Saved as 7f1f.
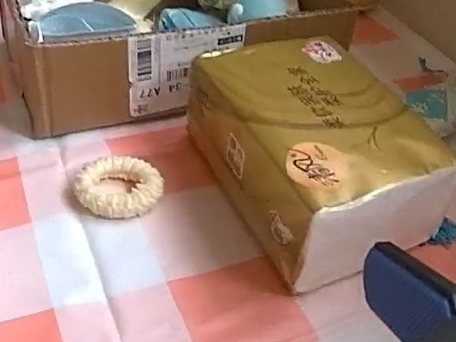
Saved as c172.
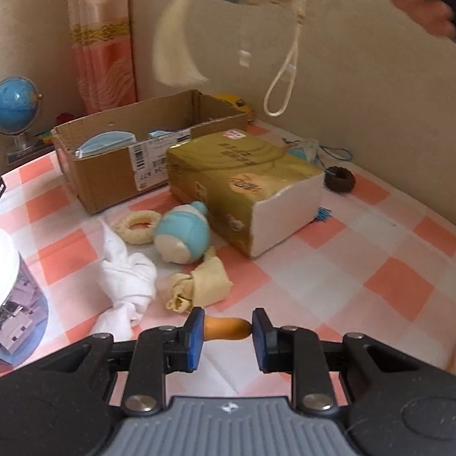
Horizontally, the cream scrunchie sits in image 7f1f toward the left.
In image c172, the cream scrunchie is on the left.
